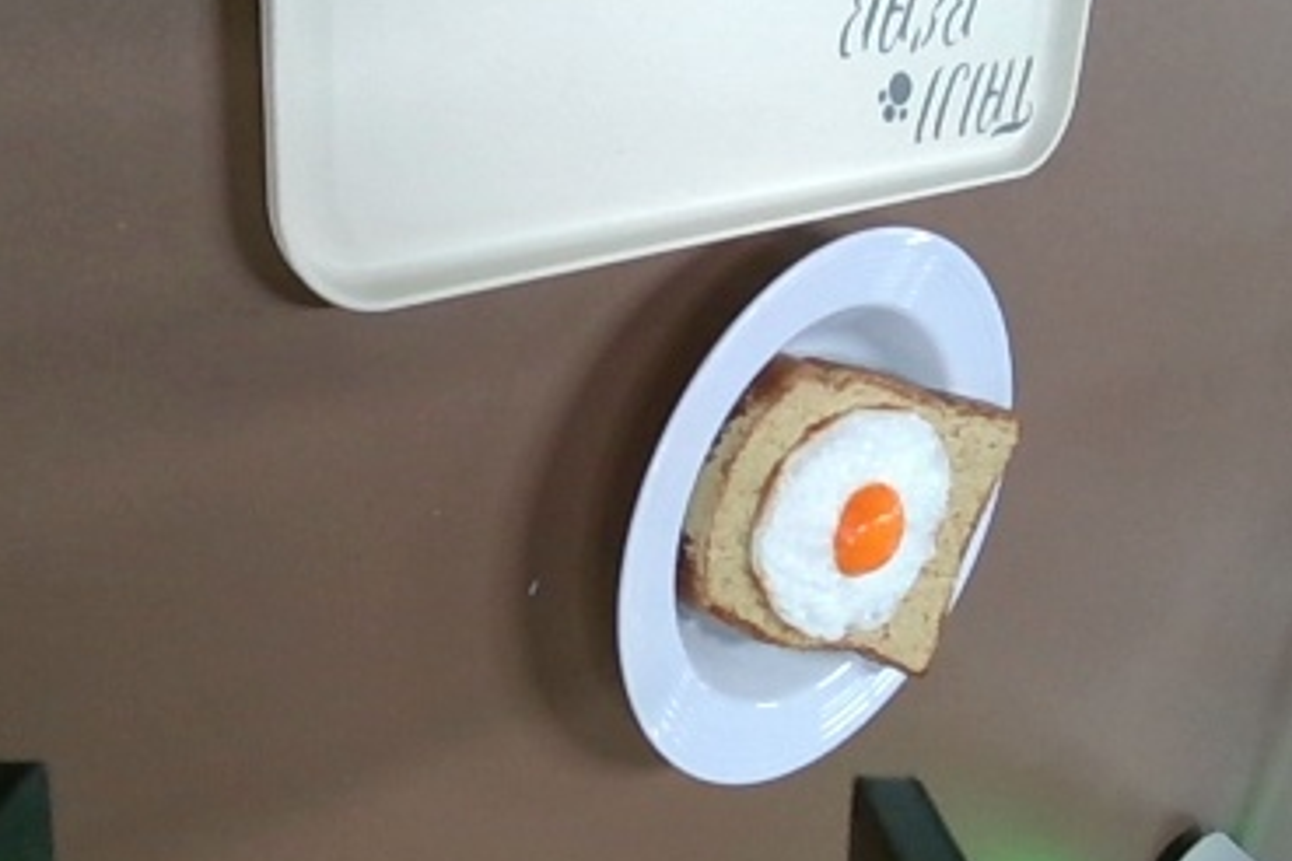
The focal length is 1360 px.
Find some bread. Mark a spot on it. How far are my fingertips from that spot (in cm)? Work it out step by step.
Where the fingertips would meet: at (454, 846), depth ≈ 16.4 cm
Bread: at (796, 397), depth ≈ 48.2 cm
Forward = object depth − fingertip depth = 48.2 − 16.4 = 31.8 cm
Right of the fingertips ≈ 10.1 cm
Down from the fingertips ≈ -4.0 cm
Total distance = √(forward² + right² + down²) = √(31.8² + 10.1² + (-4.0)²) = 33.6 cm
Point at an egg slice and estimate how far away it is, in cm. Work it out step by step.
Pixel: (852, 512)
Edges: (795, 629), (904, 410)
Span in pixels = √((904 − 795)² + (629 − 410)²) = 245 px
True span ≈ 9.1 cm
Distance from the camera = focal length × true span ÷ span in pixels = 1360 × 9.1 ÷ 245 = 50.5 cm
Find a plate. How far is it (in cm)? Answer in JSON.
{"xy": [744, 712], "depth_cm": 51.3}
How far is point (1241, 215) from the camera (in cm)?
73.4
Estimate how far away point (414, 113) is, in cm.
37.8
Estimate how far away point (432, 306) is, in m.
0.403
